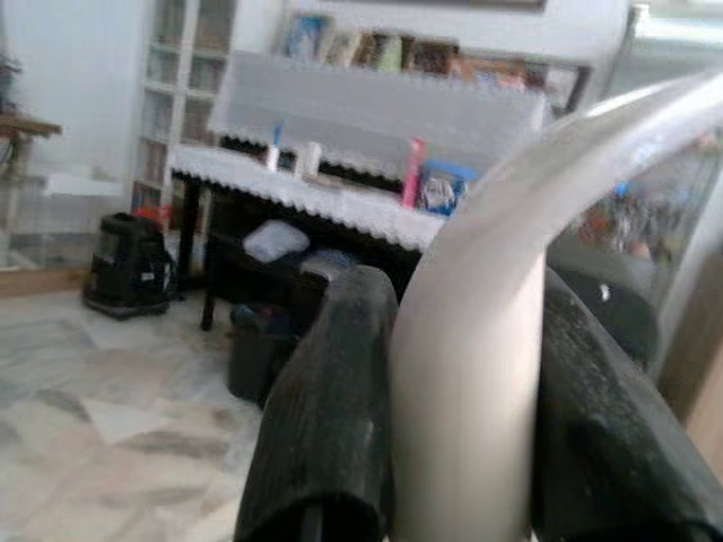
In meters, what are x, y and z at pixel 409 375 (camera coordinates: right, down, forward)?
(0.007, 0.016, 0.065)

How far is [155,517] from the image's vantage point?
986 millimetres

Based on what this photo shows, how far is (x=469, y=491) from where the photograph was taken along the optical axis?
0.061m

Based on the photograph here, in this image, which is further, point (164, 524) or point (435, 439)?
point (164, 524)

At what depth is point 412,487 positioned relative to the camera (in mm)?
65

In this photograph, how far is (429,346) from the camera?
0.206 feet

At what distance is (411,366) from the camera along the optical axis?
0.212ft

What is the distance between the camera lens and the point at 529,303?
6.2cm

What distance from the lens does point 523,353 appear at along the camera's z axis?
0.201ft

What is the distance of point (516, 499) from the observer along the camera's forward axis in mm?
63

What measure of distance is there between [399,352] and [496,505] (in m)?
0.024

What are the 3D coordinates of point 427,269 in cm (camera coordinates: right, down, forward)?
(1.0, 0.1, 6.7)

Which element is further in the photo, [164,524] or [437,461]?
[164,524]

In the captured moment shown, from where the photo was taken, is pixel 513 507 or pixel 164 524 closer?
pixel 513 507

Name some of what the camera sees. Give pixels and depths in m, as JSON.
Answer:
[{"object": "curved handle", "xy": [468, 373], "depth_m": 0.060}]

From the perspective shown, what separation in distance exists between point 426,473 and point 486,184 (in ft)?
0.143
